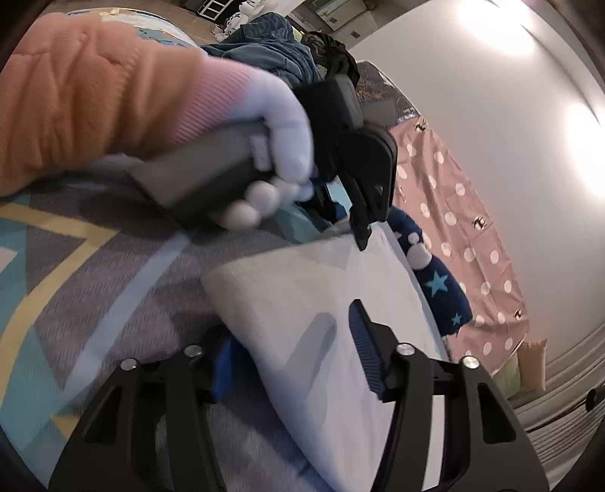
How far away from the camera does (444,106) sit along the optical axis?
100.0cm

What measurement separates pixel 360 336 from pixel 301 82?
2.694 feet

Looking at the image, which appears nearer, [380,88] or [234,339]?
[234,339]

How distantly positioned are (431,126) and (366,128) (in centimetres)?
131.7

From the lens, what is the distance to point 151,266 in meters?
0.091

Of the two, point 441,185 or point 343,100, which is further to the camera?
point 441,185

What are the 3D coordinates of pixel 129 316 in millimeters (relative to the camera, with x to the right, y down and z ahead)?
(-69, 28, 72)

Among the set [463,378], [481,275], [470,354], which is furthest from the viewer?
[481,275]

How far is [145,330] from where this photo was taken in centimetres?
7.5

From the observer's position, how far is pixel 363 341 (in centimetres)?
9.2

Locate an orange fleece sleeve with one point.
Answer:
[76, 98]

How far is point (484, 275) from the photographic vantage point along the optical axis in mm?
885

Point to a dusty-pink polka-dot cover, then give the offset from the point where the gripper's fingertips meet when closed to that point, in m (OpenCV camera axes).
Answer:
(469, 235), offset (0.831, -0.093, 0.793)

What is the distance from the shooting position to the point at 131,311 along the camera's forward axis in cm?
7.4

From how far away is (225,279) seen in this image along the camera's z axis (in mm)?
95

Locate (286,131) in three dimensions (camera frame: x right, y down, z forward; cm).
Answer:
(-0.7, -6.0, 11.2)

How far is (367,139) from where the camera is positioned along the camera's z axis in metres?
0.132

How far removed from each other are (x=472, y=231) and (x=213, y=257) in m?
1.212
